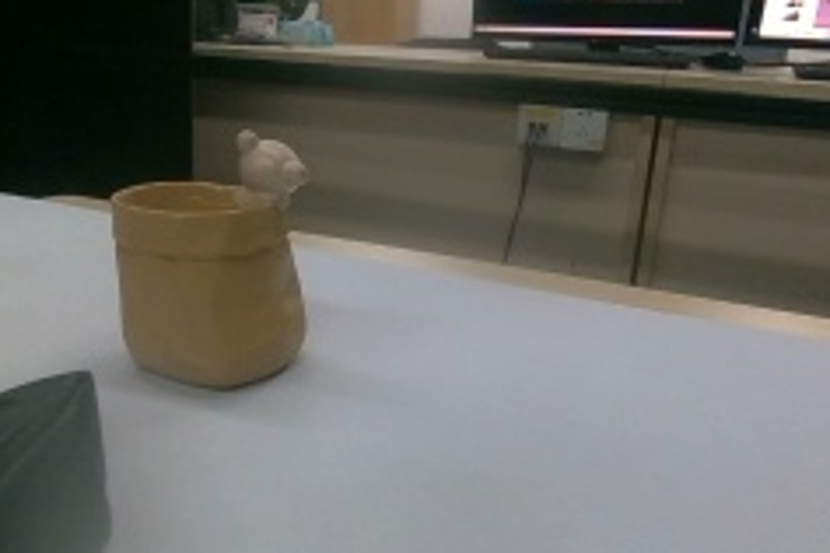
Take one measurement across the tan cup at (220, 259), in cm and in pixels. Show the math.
Real size: about 7.5 cm
Edges: (117, 259), (292, 259)
Size in the image = 292 - 117 = 175 px
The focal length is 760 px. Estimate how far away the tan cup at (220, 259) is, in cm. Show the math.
Distance from the camera = focal length * real size / size in the image = 760 * 7.5 / 175 = 32.6 cm
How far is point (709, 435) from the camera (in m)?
0.31
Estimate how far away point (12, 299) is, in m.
0.43
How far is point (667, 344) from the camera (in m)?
0.39
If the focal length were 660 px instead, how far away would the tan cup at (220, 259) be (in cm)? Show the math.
Distance from the camera = focal length * real size / size in the image = 660 * 7.5 / 175 = 28.3 cm
